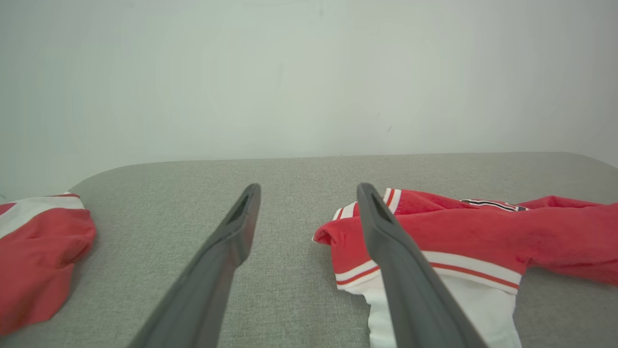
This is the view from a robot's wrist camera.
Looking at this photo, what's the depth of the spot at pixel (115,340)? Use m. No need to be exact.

0.17 m

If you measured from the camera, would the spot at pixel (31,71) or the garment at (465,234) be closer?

the garment at (465,234)

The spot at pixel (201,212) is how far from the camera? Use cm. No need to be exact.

29 cm

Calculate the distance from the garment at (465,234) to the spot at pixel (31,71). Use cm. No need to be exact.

79 cm

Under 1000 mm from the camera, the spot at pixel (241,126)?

yep

